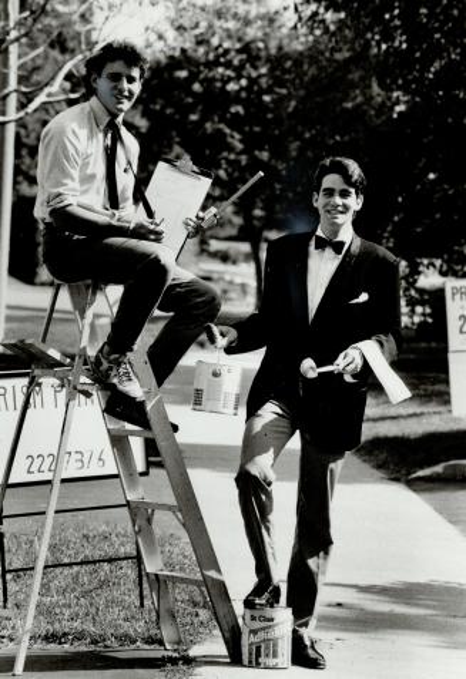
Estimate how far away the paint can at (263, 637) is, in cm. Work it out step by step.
Opposite edges: (266, 607), (266, 669)
Physical size ≈ 25.9 cm
Size in the image = 669 - 607 = 62 px
Focal length ≈ 1430 px
Distance from the camera = focal length * physical size / size in the image = 1430 * 25.9 / 62 = 597.4 cm
